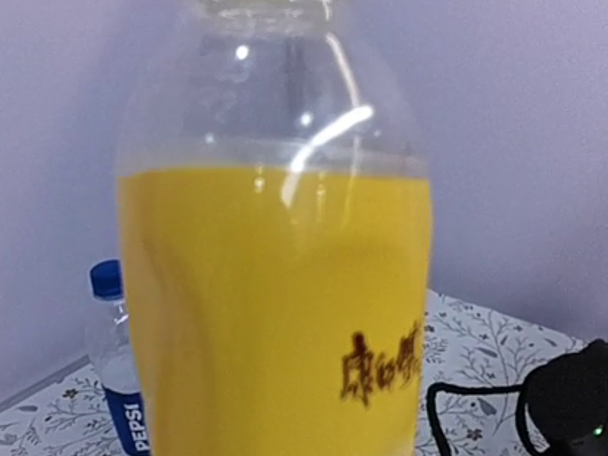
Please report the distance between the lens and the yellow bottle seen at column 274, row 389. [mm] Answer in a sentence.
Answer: Relative to the camera, the yellow bottle seen at column 274, row 389 sits at a depth of 46 mm.
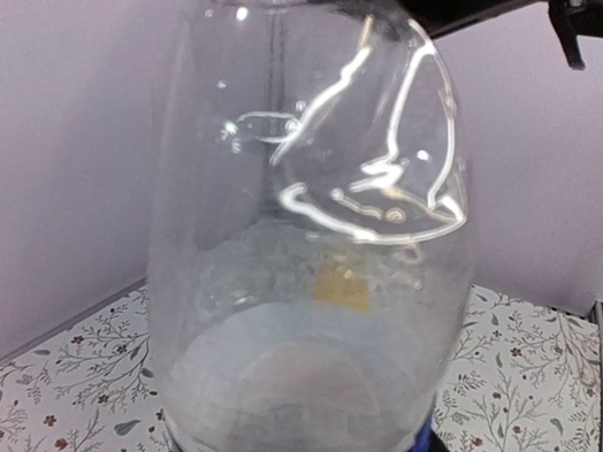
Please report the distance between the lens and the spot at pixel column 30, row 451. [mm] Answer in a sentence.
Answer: Relative to the camera, the spot at pixel column 30, row 451 sits at a depth of 314 mm.
